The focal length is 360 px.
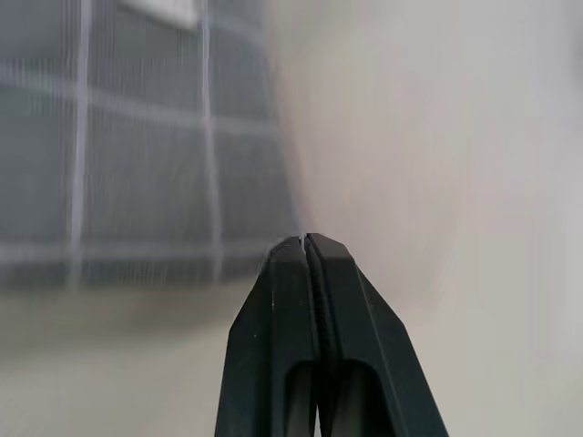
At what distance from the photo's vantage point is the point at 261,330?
0.205 ft

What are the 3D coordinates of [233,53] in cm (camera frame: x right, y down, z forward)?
(-2.0, -6.3, 13.7)

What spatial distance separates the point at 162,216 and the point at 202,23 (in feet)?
0.257

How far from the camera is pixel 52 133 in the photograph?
0.096 meters

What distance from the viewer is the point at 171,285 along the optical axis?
96 mm

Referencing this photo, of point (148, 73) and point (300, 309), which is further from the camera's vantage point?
point (148, 73)

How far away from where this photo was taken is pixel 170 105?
0.116 m

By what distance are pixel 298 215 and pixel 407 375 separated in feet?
0.245

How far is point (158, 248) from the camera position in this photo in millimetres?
99

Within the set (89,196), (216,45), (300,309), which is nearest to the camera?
(300,309)

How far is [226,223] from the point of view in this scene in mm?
110

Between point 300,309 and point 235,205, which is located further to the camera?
point 235,205

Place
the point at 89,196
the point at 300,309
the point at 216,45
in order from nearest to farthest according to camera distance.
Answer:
1. the point at 300,309
2. the point at 89,196
3. the point at 216,45

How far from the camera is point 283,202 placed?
12.5cm

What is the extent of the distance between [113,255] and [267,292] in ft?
0.163

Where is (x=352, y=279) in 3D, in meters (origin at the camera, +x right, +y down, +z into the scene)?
(0.012, 0.012, 0.069)

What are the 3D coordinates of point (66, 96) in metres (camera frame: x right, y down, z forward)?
(-0.062, -0.034, 0.100)

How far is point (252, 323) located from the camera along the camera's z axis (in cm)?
6.4

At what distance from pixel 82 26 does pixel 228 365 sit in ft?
0.361

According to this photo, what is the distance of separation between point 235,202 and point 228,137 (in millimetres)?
25

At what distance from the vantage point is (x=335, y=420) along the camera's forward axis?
0.204ft

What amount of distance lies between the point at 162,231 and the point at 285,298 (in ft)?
0.168

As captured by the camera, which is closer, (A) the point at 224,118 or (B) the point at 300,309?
(B) the point at 300,309
